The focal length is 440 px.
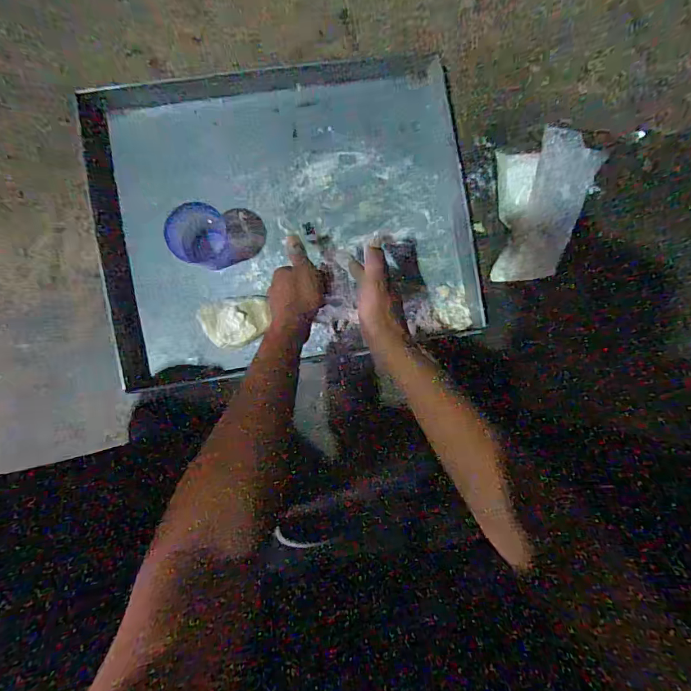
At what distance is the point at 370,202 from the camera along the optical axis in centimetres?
64.6

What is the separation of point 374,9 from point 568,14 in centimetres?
25.6

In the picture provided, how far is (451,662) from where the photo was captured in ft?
1.065

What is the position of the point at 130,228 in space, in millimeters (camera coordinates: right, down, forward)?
(-294, -159, 600)

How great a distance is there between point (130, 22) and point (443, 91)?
43.4 cm

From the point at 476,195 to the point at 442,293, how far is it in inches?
6.24

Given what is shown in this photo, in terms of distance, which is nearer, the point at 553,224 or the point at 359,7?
the point at 553,224

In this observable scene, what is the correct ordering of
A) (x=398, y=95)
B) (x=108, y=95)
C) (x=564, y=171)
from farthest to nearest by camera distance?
(x=398, y=95) → (x=108, y=95) → (x=564, y=171)

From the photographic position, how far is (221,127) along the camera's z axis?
634 mm

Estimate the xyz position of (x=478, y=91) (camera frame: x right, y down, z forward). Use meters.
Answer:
(0.194, -0.369, 0.639)

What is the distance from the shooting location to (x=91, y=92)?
1.868 ft

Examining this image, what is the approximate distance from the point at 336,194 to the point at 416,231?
129 millimetres

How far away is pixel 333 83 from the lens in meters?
0.658

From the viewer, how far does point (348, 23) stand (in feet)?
2.079

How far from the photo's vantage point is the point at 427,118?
2.155 feet

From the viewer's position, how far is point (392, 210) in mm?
647

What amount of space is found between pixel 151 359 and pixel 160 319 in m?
0.058

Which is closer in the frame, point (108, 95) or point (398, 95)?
point (108, 95)

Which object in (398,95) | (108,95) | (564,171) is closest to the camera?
(564,171)

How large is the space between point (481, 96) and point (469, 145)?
0.065 metres

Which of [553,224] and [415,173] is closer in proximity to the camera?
[553,224]

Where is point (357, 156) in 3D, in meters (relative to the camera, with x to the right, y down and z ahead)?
(0.017, -0.279, 0.648)

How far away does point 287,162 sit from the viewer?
2.080 feet
